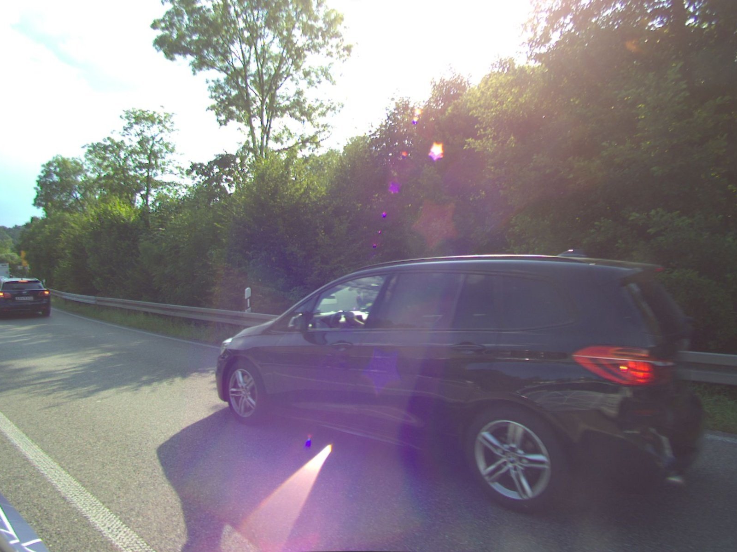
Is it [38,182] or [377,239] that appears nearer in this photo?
[377,239]

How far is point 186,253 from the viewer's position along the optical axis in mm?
15737

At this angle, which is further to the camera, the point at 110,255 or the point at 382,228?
the point at 110,255

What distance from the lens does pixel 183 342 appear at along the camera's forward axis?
10.8 metres

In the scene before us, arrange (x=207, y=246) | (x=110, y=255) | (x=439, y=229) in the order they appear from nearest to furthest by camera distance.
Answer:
(x=439, y=229) → (x=207, y=246) → (x=110, y=255)

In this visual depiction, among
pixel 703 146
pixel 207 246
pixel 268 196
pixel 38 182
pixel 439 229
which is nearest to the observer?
pixel 703 146

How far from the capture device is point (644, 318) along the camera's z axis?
276 cm

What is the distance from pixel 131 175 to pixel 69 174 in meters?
10.9

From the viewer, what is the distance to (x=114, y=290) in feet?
69.3

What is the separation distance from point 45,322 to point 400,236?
42.3ft

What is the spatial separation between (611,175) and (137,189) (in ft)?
131

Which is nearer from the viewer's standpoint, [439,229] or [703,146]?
[703,146]

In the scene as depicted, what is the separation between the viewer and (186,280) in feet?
51.8

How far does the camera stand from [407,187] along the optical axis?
46.9 ft

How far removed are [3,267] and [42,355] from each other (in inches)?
2837

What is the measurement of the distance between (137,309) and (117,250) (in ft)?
21.5

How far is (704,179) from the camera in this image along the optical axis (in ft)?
23.2

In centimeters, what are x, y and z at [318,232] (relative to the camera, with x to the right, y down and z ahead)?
(-132, -113, 1206)

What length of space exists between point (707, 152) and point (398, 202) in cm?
867

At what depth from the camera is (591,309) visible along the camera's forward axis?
8.87 ft

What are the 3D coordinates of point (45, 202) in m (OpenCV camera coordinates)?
(-34.30, -7.61, 48.04)

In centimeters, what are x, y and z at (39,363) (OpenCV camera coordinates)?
(-595, 153, 819)

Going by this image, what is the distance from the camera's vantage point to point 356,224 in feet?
47.8
